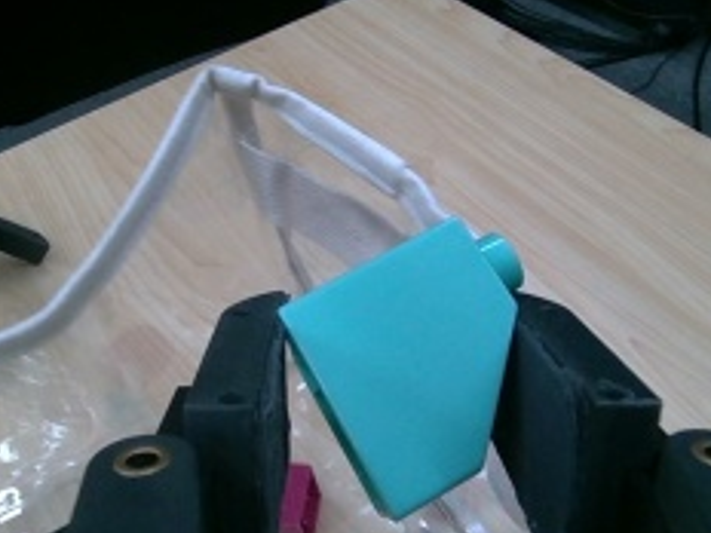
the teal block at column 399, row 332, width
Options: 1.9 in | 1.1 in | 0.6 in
1.1 in
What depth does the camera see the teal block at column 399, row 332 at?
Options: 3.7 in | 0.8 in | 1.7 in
3.7 in
